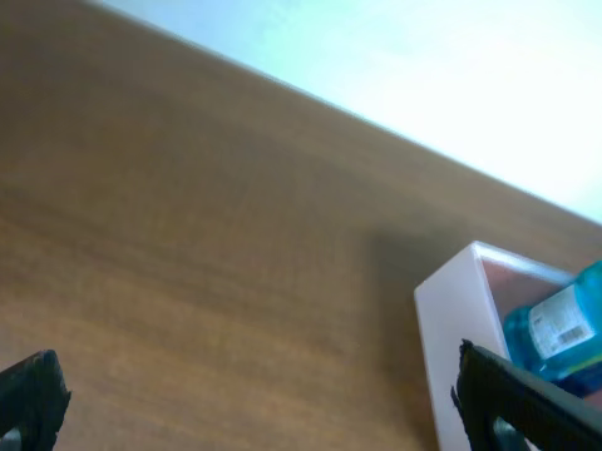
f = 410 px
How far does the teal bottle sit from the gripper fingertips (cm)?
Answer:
39.6 cm
